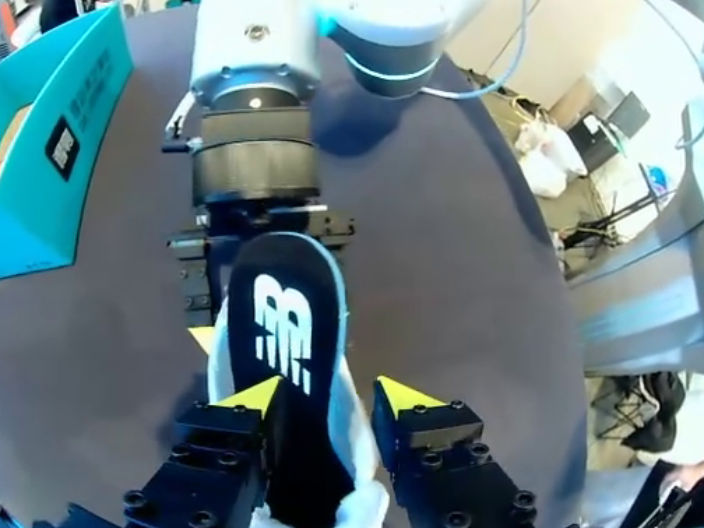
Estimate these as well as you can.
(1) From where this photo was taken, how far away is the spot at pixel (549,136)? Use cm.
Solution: ~161.9cm
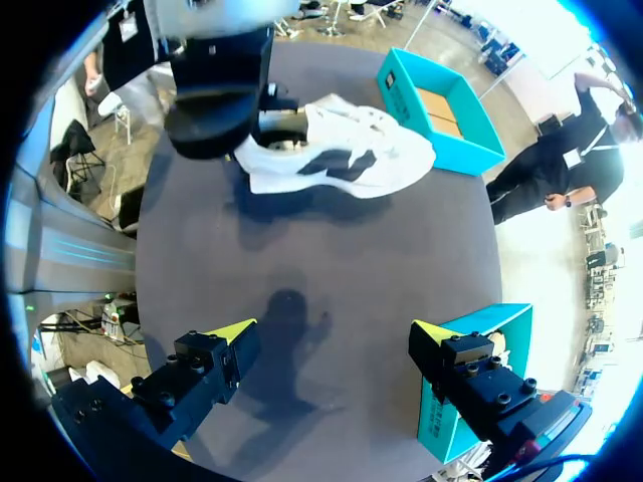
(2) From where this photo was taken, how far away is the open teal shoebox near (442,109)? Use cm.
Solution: ~56.2cm
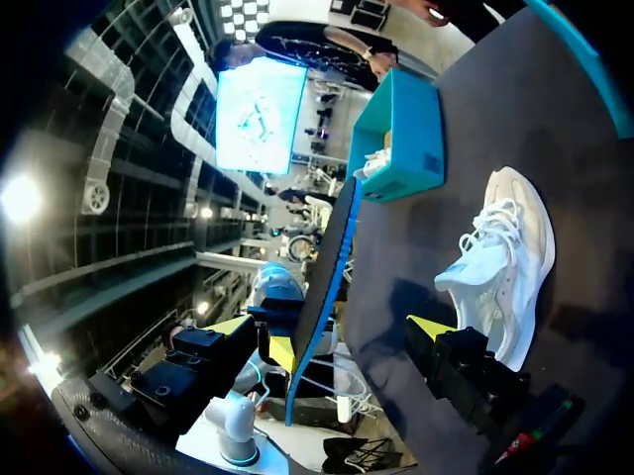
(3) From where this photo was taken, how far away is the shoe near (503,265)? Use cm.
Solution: ~15.1cm
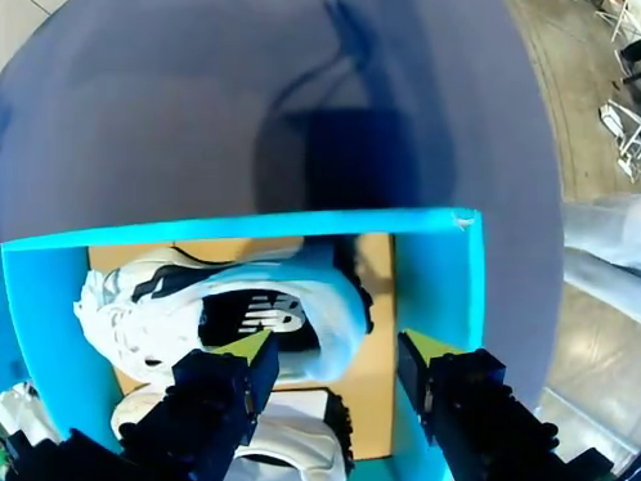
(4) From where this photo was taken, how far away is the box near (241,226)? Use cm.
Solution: ~10.6cm
